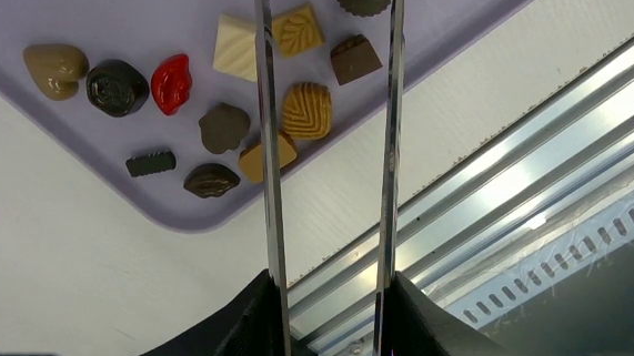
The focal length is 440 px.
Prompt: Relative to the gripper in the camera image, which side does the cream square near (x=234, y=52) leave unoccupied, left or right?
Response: right

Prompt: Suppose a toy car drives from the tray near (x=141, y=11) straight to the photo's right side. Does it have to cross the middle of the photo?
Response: yes

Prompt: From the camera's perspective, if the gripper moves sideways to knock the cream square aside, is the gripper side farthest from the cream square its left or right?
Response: right

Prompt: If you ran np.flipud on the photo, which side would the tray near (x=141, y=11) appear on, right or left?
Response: left

